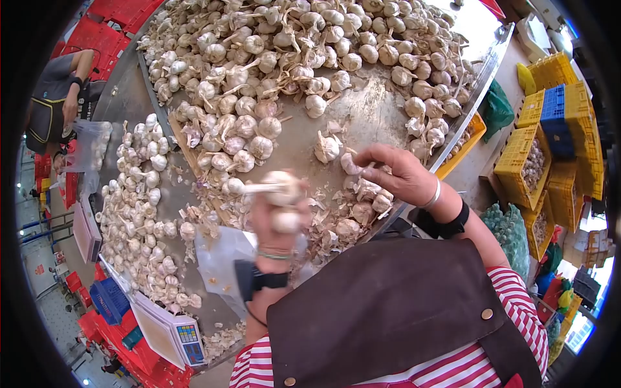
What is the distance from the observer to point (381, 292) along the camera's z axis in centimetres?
18.9

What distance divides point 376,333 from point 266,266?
21.6cm

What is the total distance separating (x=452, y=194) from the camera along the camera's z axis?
0.244 m

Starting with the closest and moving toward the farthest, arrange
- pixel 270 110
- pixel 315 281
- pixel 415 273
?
pixel 415 273 < pixel 315 281 < pixel 270 110

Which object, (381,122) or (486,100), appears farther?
(486,100)

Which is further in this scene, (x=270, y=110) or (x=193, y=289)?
(x=193, y=289)

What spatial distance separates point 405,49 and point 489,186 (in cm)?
136.2

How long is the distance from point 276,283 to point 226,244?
8.06 inches

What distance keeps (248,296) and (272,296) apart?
4.3 cm

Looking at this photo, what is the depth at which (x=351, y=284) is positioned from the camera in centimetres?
21.3

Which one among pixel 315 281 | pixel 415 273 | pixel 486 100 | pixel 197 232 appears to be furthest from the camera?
pixel 486 100

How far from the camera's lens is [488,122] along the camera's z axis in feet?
3.254

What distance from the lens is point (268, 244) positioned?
0.316m

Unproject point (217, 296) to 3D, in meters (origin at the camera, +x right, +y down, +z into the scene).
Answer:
(-0.325, 0.327, 0.520)

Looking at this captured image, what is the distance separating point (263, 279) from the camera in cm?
30.4

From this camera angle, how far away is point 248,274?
0.290 meters

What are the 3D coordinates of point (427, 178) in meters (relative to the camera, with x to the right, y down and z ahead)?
(0.148, -0.024, 0.238)

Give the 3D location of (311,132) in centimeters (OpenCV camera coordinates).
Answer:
(-1.5, -14.4, 43.9)

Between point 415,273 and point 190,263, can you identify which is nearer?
point 415,273

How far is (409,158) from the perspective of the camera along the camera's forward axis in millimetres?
245

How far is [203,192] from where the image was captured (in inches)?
17.96

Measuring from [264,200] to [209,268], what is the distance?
34.8cm

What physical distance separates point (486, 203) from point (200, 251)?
1820mm
